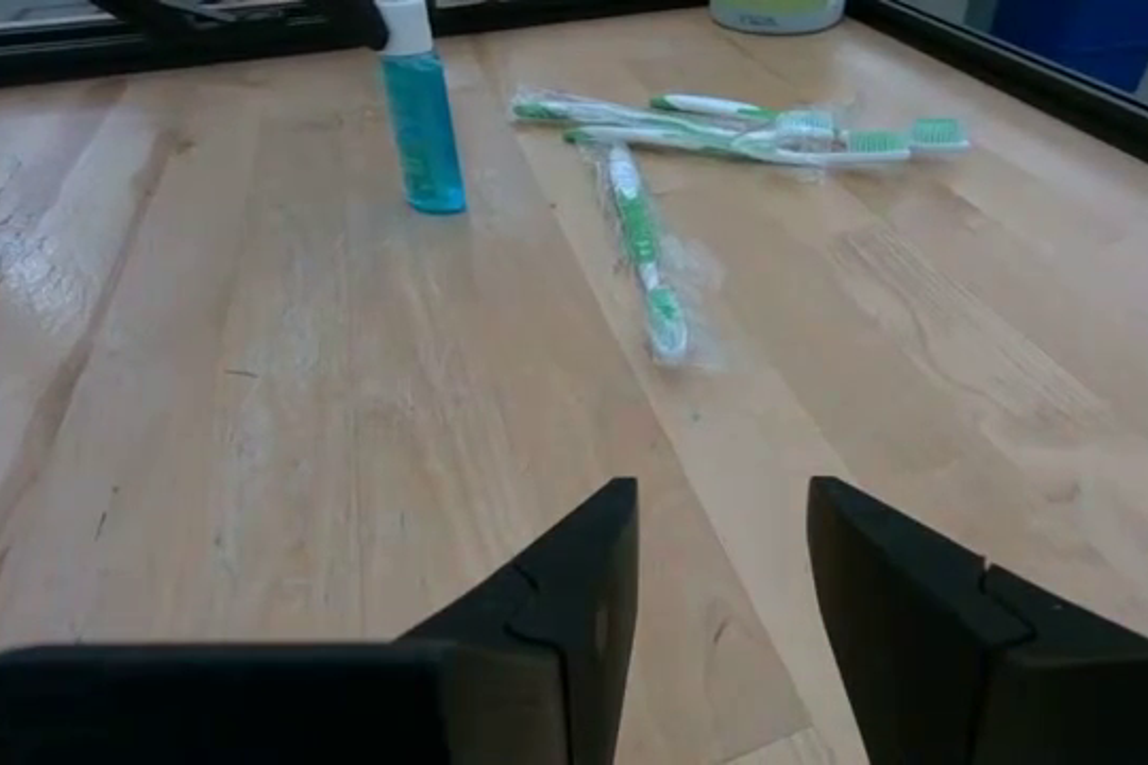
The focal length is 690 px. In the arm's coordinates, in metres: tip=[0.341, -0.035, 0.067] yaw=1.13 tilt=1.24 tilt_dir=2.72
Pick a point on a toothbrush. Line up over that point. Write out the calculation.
Toothbrush: at (640, 236)
Spot straight below the gripper: (718, 713)
Gap right in the image ≈ -0.021 m
Gap up in the image ≈ 0.198 m
Image right, in the arm's axes = (cos(yaw), sin(yaw)) = (cos(1.13), sin(1.13)) = (0.427, 0.904)
Image up, in the arm's axes = (-sin(yaw), cos(yaw)) = (-0.904, 0.427)
Move = gap right * image right + gap up * image up = -0.021 * (0.427, 0.904) + 0.198 * (-0.904, 0.427) = (-0.188, 0.066) m
Goal = tip + move = (0.341, -0.035) + (-0.188, 0.066) = (0.153, 0.031) m
Distance to move = sqrt((-0.188)^2 + 0.066^2) = 0.199 m
Lined up before the move (within 0.02 m)? 0.199 >= 0.02, so no
